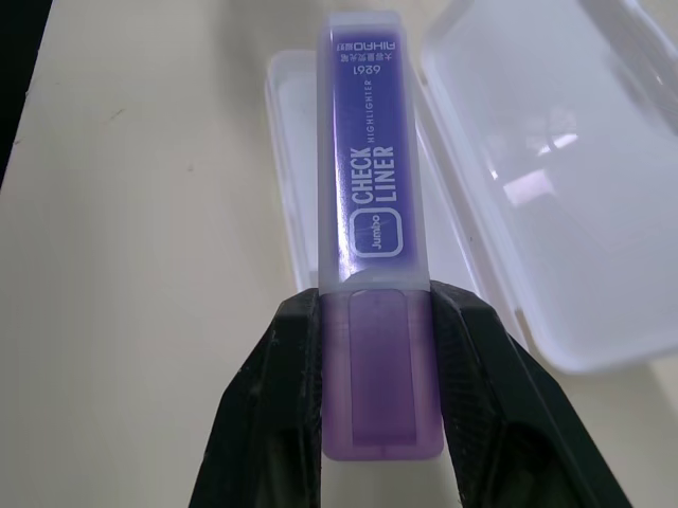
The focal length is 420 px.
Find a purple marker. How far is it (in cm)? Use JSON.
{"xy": [379, 376], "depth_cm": 8.3}
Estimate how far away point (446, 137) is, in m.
0.226
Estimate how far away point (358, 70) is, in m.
0.101
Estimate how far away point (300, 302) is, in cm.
8.6
